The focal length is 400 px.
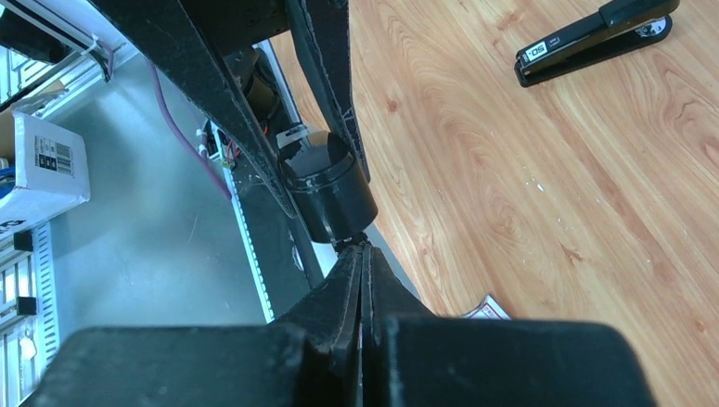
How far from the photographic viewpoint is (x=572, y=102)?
1.382 ft

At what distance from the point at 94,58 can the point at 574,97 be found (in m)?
0.76

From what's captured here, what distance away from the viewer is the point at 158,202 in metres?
0.59

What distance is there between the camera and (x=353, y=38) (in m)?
0.54

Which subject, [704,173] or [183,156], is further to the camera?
[183,156]

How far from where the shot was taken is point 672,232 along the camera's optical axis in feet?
1.18

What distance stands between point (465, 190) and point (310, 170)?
0.33 m

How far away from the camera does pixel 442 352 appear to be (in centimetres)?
3.2

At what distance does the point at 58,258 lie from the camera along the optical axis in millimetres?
630

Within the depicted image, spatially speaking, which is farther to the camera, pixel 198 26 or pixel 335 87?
pixel 335 87

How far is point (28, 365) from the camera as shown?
58.9cm

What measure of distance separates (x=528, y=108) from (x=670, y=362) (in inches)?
10.78

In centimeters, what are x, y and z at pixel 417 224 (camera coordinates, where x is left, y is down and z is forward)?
(-6.5, 2.4, 44.6)

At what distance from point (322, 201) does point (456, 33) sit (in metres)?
0.43

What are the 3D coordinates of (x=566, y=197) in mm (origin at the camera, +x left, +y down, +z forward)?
(-209, -7, 400)

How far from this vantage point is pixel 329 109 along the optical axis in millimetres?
151

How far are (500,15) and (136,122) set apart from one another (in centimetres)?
56.9

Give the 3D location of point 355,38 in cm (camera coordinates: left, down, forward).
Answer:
(0.5, -22.5, 54.2)

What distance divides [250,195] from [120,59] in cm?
41.4

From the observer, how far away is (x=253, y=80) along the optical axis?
0.51 meters

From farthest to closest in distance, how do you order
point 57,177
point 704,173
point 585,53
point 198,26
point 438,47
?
1. point 57,177
2. point 438,47
3. point 585,53
4. point 704,173
5. point 198,26

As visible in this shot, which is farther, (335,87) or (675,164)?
(675,164)

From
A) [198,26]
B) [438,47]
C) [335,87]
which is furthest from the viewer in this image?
[438,47]
